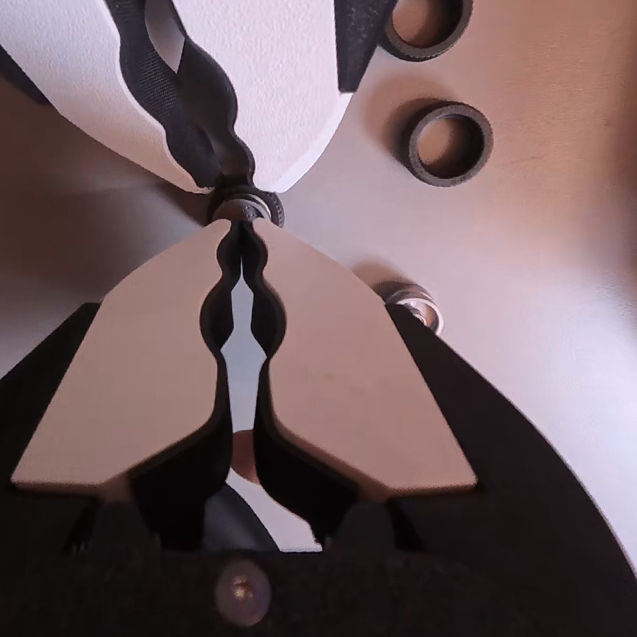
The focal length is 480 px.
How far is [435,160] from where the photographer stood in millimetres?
148

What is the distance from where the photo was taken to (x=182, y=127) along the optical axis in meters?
0.112

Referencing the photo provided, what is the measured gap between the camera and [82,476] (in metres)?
0.064

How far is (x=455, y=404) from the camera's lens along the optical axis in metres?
0.082

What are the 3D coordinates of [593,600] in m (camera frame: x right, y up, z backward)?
(0.029, -0.030, -0.063)

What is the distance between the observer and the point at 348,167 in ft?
0.486

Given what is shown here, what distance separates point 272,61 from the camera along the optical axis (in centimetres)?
8.3

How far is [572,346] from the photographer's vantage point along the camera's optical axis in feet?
0.579

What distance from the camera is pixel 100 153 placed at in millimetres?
144

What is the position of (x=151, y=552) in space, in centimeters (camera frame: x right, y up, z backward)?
(-2.0, -2.7, -5.7)

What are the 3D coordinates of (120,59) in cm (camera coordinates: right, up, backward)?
(-4.0, 5.2, -8.5)

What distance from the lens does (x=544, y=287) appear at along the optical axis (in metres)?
0.167
